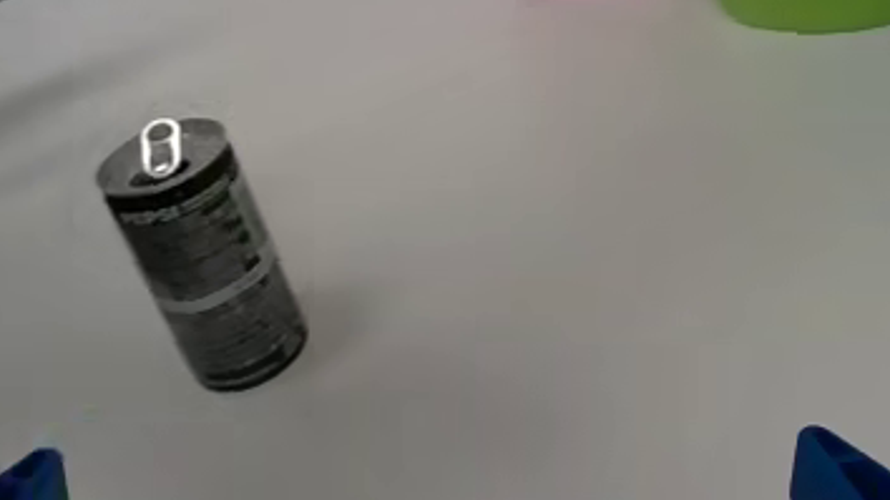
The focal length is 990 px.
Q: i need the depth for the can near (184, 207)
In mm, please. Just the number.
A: 361
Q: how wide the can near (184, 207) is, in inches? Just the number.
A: 1.9
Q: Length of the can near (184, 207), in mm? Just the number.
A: 112
